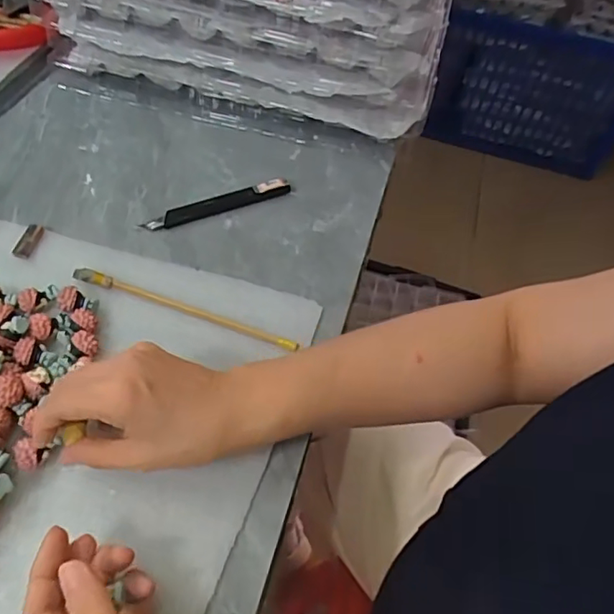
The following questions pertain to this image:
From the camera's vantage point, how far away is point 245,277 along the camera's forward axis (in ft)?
1.49

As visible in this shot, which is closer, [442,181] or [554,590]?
[554,590]

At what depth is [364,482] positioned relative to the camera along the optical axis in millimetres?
585

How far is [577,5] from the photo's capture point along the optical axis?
1.57 m

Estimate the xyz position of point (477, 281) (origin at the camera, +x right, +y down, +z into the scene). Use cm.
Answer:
(61.0, -9.9, 208.7)

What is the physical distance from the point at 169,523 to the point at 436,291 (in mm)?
1124

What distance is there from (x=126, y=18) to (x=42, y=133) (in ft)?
0.47

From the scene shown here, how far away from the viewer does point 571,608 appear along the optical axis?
0.24 meters

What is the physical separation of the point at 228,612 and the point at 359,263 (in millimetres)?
280

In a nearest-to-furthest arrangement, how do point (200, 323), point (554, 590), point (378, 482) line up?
point (554, 590)
point (200, 323)
point (378, 482)

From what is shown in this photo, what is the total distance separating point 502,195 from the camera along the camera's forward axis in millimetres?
1983

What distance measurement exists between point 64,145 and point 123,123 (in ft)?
0.20

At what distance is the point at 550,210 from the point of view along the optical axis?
6.614ft

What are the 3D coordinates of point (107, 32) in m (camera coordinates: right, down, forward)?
(-0.201, -0.276, 0.526)

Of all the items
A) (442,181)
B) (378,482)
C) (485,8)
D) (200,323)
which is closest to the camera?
(200,323)

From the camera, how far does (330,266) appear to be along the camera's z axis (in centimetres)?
48.0

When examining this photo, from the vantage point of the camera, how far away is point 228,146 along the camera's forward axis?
55.5cm

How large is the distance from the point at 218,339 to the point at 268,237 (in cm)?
12.0

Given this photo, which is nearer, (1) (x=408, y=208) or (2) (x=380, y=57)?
(2) (x=380, y=57)

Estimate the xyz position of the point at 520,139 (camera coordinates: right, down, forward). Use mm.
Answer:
(700, -562, 1895)

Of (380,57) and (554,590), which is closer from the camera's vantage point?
(554,590)

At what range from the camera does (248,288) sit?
1.467 feet

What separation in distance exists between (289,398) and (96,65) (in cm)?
45.0
